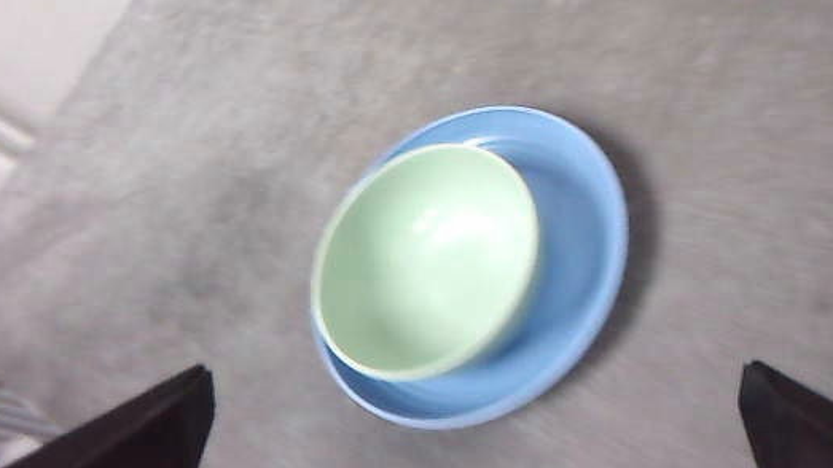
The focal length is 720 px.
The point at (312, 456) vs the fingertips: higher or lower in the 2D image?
Lower

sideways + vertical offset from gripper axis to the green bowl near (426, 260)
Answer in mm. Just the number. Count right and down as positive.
[-31, 114]

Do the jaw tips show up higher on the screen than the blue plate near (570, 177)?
No

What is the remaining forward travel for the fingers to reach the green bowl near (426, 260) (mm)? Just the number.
296

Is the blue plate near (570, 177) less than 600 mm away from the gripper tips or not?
Yes

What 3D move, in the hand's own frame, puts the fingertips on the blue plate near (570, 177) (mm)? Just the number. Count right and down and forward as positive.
[55, 60, 296]

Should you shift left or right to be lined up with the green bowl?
left

